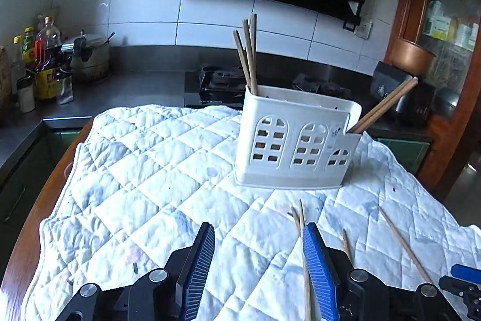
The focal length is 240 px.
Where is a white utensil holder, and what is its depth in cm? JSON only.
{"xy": [294, 142], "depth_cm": 34.6}
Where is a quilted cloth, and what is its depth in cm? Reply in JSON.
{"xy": [151, 172], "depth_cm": 36.5}
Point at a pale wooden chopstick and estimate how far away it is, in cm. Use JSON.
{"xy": [397, 235], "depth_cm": 33.6}
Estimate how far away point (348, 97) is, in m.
0.983
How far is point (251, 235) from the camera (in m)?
0.299
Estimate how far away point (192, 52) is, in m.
0.981
